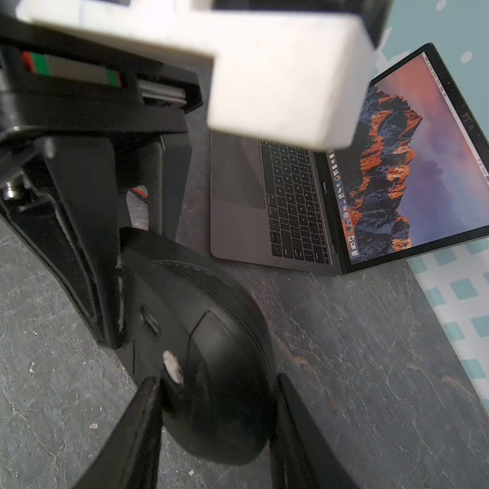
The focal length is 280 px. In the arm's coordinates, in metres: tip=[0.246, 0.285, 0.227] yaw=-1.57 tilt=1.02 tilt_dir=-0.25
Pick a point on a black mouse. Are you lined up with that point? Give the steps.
Black mouse: at (223, 327)
Going straight down, the gripper lands at: (215, 400)
Error right in the image ≈ -0.008 m (measured parallel to the ground, though from here the point appears right of the landing spot)
Error up in the image ≈ 0.017 m
Image right, in the arm's axes = (cos(yaw), sin(yaw)) = (cos(-1.57), sin(-1.57)) = (0.001, -1.000)
Image up, in the arm's axes = (-sin(yaw), cos(yaw)) = (1.000, 0.001)
Move = error right × image right + error up × image up = -0.008 × (0.001, -1.000) + 0.017 × (1.000, 0.001) = (0.017, 0.008) m
Goal = tip + move = (0.246, 0.285) + (0.017, 0.008) = (0.263, 0.293) m
Distance to move = √(0.017² + 0.008²) = 0.019 m
Lined up (within 0.02 m)? 0.019 < 0.02, so yes
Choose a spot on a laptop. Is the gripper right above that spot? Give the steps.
Laptop: at (253, 194)
Going straight down, the gripper lands at: (215, 400)
Error right in the image ≈ 0.147 m
Error up in the image ≈ 0.274 m
Image right, in the arm's axes = (cos(yaw), sin(yaw)) = (cos(-1.57), sin(-1.57)) = (0.001, -1.000)
Image up, in the arm's axes = (-sin(yaw), cos(yaw)) = (1.000, 0.001)
Move = error right × image right + error up × image up = 0.147 × (0.001, -1.000) + 0.274 × (1.000, 0.001) = (0.274, -0.147) m
Goal = tip + move = (0.246, 0.285) + (0.274, -0.147) = (0.520, 0.138) m
Distance to move = √(0.274² + (-0.147)²) = 0.311 m
Lined up (within 0.02 m)? 0.311 ≥ 0.02, so no
